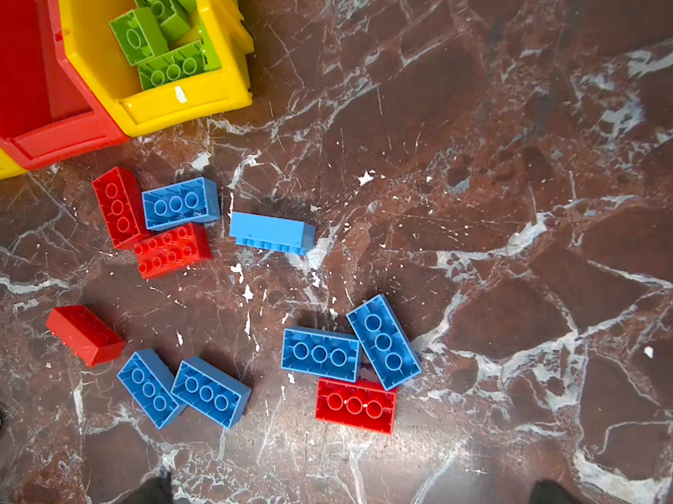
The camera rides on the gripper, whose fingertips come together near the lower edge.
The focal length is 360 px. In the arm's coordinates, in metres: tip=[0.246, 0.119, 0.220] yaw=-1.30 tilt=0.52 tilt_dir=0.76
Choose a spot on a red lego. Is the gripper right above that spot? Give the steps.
Red lego: pixel (356, 405)
Spot straight below the gripper: (407, 349)
Error right in the image ~ -0.040 m
Error up in the image ~ -0.042 m
Image right, in the arm's axes = (cos(yaw), sin(yaw)) = (cos(-1.30), sin(-1.30)) = (0.267, -0.964)
Image up, in the arm's axes = (-sin(yaw), cos(yaw)) = (0.964, 0.267)
Move = error right * image right + error up * image up = -0.040 * (0.267, -0.964) + (-0.042) * (0.964, 0.267) = (-0.051, 0.027) m
Goal = tip + move = (0.246, 0.119) + (-0.051, 0.027) = (0.195, 0.146) m
Distance to move = sqrt((-0.051)**2 + 0.027**2) = 0.058 m
Lined up (within 0.02 m)? 0.058 >= 0.02, so no
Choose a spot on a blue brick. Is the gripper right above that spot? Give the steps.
Blue brick: pixel (374, 322)
Spot straight below the gripper: (407, 349)
Error right in the image ~ -0.025 m
Error up in the image ~ 0.022 m
Image right, in the arm's axes = (cos(yaw), sin(yaw)) = (cos(-1.30), sin(-1.30)) = (0.267, -0.964)
Image up, in the arm's axes = (-sin(yaw), cos(yaw)) = (0.964, 0.267)
Move = error right * image right + error up * image up = -0.025 * (0.267, -0.964) + 0.022 * (0.964, 0.267) = (0.015, 0.030) m
Goal = tip + move = (0.246, 0.119) + (0.015, 0.030) = (0.261, 0.149) m
Distance to move = sqrt(0.015**2 + 0.030**2) = 0.034 m
Lined up (within 0.02 m)? 0.034 >= 0.02, so no
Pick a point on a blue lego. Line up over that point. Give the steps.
Blue lego: pixel (317, 351)
Spot straight below the gripper: (407, 349)
Error right in the image ~ -0.072 m
Error up in the image ~ -0.002 m
Image right, in the arm's axes = (cos(yaw), sin(yaw)) = (cos(-1.30), sin(-1.30)) = (0.267, -0.964)
Image up, in the arm's axes = (-sin(yaw), cos(yaw)) = (0.964, 0.267)
Move = error right * image right + error up * image up = -0.072 * (0.267, -0.964) + (-0.002) * (0.964, 0.267) = (-0.021, 0.069) m
Goal = tip + move = (0.246, 0.119) + (-0.021, 0.069) = (0.225, 0.188) m
Distance to move = sqrt((-0.021)**2 + 0.069**2) = 0.072 m
Already lined up (within 0.02 m)? 0.072 >= 0.02, so no
